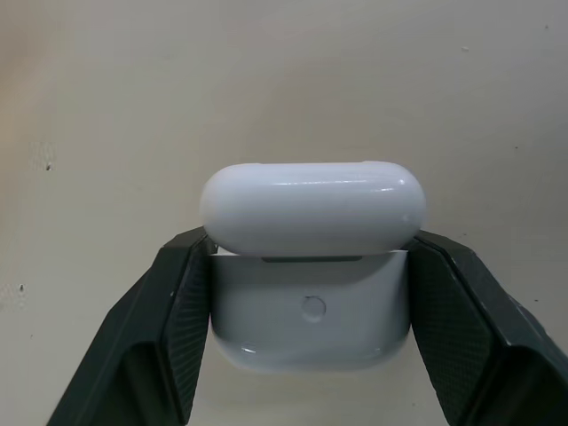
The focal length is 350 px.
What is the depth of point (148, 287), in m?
0.066
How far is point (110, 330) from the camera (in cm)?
6.1
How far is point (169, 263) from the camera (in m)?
0.073
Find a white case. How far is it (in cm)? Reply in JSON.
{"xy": [311, 270], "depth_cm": 8.2}
